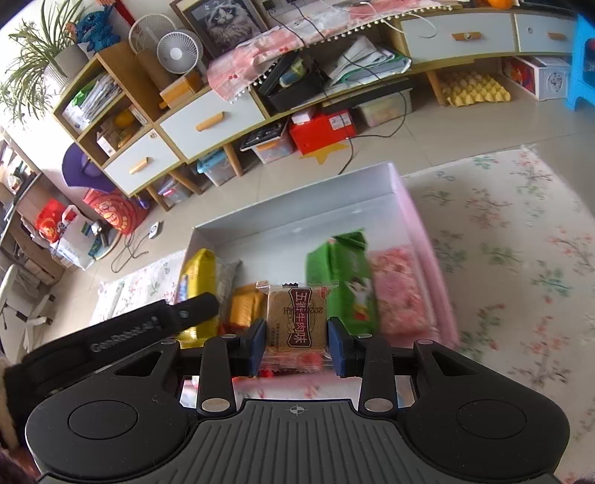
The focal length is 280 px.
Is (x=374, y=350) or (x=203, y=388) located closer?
(x=203, y=388)

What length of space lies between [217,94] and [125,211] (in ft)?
2.76

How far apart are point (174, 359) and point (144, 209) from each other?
1.47m

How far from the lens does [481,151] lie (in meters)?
0.65

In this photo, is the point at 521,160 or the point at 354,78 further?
the point at 354,78

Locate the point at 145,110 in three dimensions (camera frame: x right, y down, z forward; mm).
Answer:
(-558, -534, 798)

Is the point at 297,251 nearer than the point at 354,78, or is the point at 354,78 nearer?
the point at 297,251

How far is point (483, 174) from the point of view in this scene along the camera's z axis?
0.25m

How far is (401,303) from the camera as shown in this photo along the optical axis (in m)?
0.19

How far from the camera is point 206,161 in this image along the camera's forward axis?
1045 millimetres

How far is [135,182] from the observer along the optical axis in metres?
1.04

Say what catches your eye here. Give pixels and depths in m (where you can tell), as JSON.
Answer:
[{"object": "green packet", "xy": [342, 279], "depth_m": 0.198}, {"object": "yellow biscuit packet", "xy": [199, 276]}, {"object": "pink packet", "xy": [404, 290], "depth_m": 0.198}, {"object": "orange packet", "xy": [245, 305], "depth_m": 0.266}, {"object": "clear-wrapped brown cracker", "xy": [296, 320]}]

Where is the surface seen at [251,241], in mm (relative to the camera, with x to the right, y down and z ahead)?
(-57, -19, 333)

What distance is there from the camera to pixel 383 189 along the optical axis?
0.28 meters

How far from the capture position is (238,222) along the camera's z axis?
32.0cm

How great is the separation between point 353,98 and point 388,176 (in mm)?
703

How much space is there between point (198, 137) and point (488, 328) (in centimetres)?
102.7

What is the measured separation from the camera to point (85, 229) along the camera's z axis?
1.35 meters
